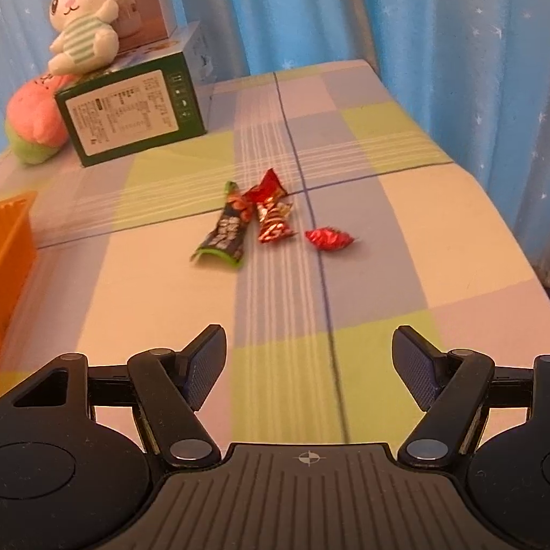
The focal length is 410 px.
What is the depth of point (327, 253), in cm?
34.9
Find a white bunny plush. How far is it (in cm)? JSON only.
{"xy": [83, 11], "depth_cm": 43.6}
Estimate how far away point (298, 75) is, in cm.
68.5
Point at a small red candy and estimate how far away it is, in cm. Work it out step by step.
Position in the image: (325, 239)
Endpoints: (307, 239), (353, 239)
Size in pixels = 353 - 307 = 46 px
True size: about 3.9 cm
Distance from the camera = focal length * true size / size in pixels = 410 * 3.9 / 46 = 34.8 cm
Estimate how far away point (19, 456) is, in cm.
4.6
